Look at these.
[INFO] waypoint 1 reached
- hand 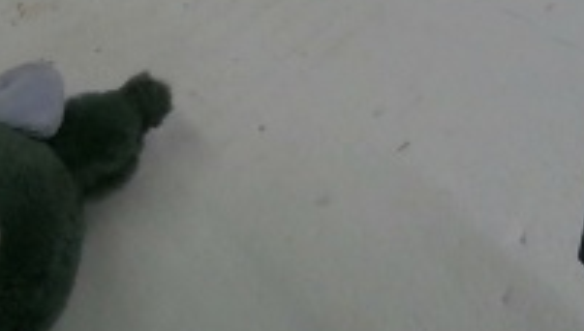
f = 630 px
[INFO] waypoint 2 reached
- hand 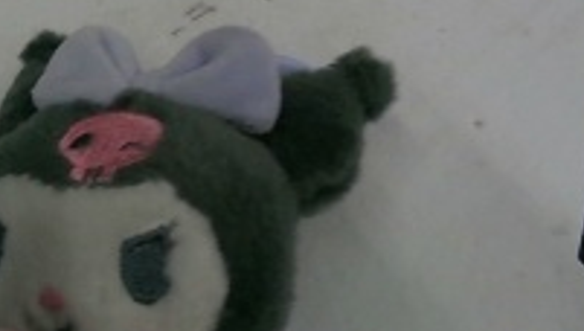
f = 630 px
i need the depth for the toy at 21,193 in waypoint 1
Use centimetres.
13.2 cm.
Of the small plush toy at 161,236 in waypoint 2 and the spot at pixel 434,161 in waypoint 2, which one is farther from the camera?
The spot at pixel 434,161 in waypoint 2.
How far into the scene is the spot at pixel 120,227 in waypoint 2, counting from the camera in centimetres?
9.6 cm.
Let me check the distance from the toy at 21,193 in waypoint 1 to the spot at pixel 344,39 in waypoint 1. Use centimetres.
13.3 cm.
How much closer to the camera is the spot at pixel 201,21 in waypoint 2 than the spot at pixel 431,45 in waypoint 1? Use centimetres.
4.8 cm.
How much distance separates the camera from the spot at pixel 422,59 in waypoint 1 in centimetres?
22.3 cm.
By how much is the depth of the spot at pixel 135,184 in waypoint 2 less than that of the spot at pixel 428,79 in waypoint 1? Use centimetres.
12.0 cm.
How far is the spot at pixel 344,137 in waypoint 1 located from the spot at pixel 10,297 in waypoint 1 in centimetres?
11.2 cm.
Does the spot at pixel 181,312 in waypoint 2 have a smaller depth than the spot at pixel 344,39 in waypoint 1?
Yes.
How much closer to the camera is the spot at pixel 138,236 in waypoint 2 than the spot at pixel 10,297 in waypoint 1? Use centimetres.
3.1 cm.
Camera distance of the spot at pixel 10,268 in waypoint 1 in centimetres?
12.7 cm.
